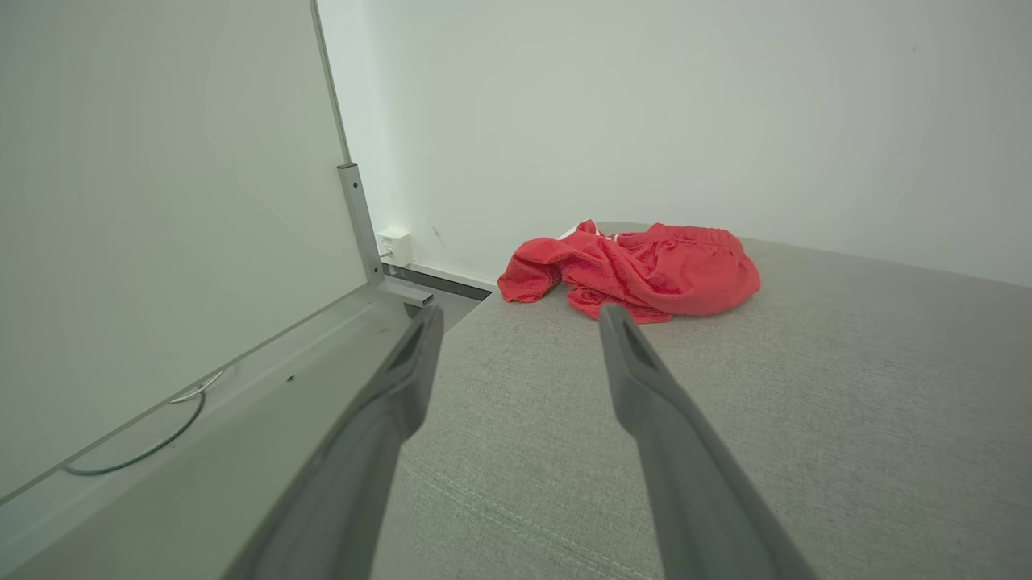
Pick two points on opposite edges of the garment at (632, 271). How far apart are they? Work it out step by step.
Actual size ≈ 24.3 cm
Endpoints: (508, 266), (759, 278)
Apparent size = √((759 - 508)² + (278 - 266)²) = 251 px
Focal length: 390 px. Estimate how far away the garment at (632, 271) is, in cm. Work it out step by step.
Distance from the camera = focal length × actual size / apparent size = 390 × 24.3 / 251 = 37.8 cm
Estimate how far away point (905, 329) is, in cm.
32.1
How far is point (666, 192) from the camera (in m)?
0.714
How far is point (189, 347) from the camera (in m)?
0.695
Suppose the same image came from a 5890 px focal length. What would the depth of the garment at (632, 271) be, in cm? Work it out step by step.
Distance from the camera = focal length × actual size / apparent size = 5890 × 24.3 / 251 = 570.2 cm
